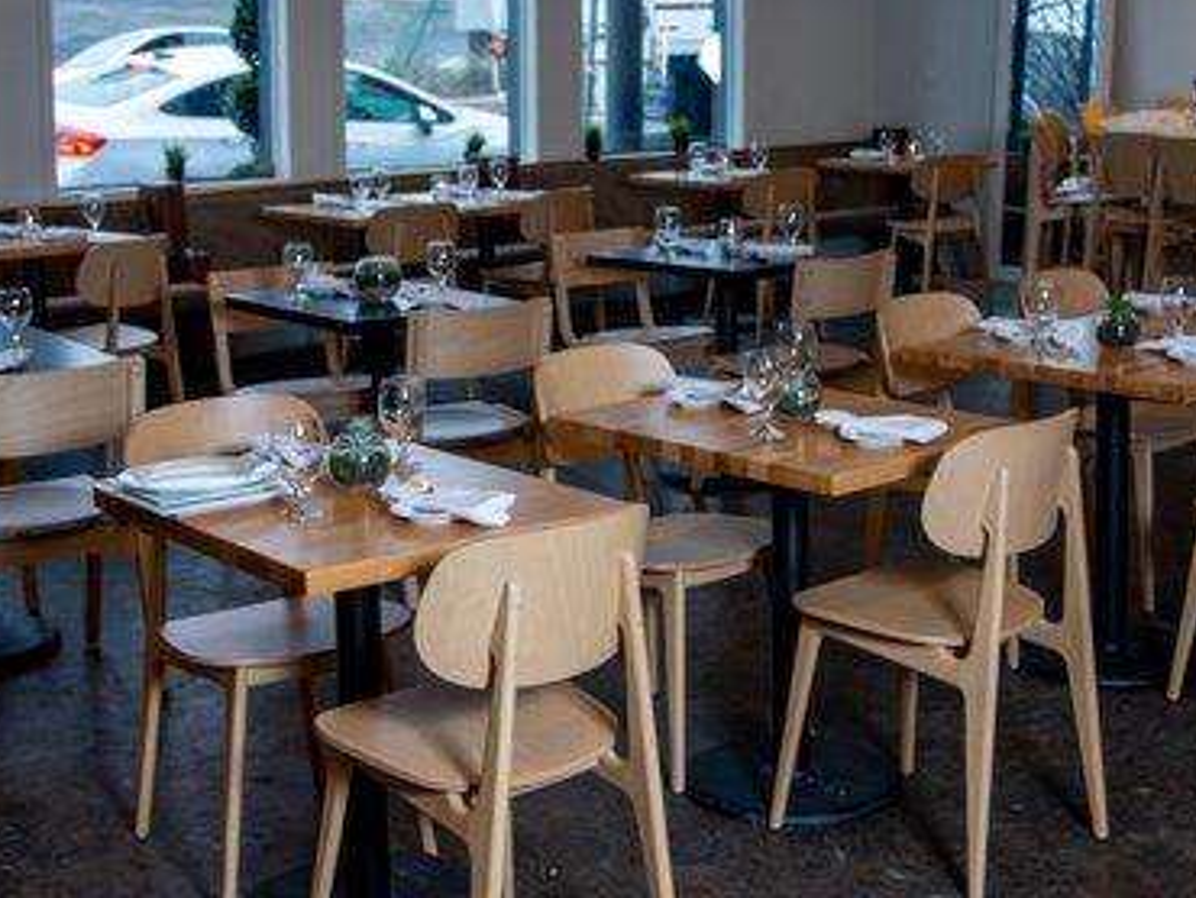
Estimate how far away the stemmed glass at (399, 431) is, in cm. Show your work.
Endpoints: (399, 374), (399, 475)
Real size: about 17.9 cm
Apparent size = 475 - 374 = 101 px
Focal length: about 1900 px
Distance from the camera = focal length * real size / apparent size = 1900 * 17.9 / 101 = 336.7 cm
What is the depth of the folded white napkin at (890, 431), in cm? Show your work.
Endpoints: (815, 421), (949, 428)
Real size: about 25.8 cm
Apparent size = sqrt((949 - 815)^2 + (428 - 421)^2) = 134 px
Distance from the camera = focal length * real size / apparent size = 1900 * 25.8 / 134 = 365.8 cm
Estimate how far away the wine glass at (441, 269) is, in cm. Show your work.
Endpoints: (441, 239), (441, 292)
Real size: about 16.5 cm
Apparent size = 292 - 239 = 53 px
Distance from the camera = focal length * real size / apparent size = 1900 * 16.5 / 53 = 591.5 cm
